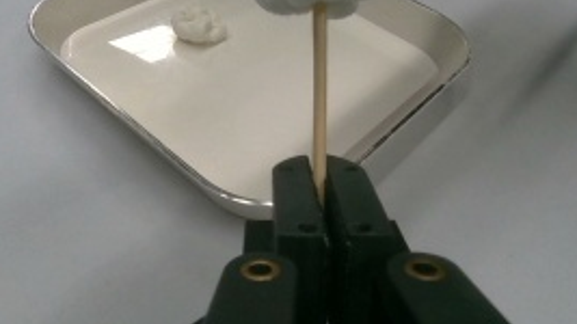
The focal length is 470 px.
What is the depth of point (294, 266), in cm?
7.1
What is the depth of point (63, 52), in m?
0.202
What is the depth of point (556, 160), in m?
0.193
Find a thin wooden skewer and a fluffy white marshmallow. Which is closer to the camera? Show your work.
Thin wooden skewer: at (320, 14), depth ≈ 10.2 cm
Fluffy white marshmallow: at (197, 24), depth ≈ 20.9 cm
Comparison: 10.2 < 20.9
Closer: thin wooden skewer
